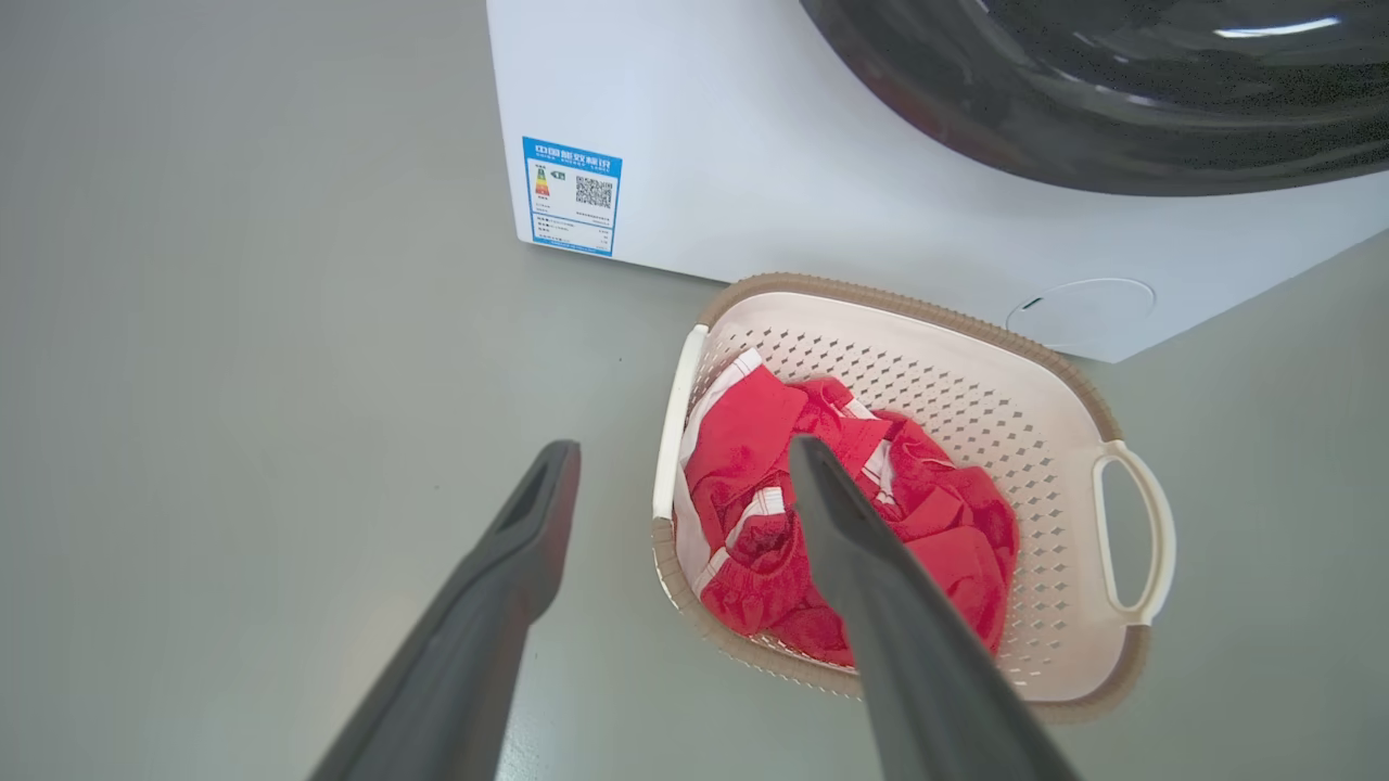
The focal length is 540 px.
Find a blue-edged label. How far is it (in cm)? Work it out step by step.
Location: (571, 175)
Edge pixels: (529, 191), (617, 203)
Size in the image = √((617 - 529)² + (203 - 191)²) = 89 px
True size ≈ 6.4 cm
Distance = focal length × true size / size in the image = 540 × 6.4 / 89 = 38.8 cm
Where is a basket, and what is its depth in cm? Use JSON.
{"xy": [928, 365], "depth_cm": 38.3}
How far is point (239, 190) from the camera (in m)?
0.41
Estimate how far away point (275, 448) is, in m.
0.34
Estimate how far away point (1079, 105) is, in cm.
25.3
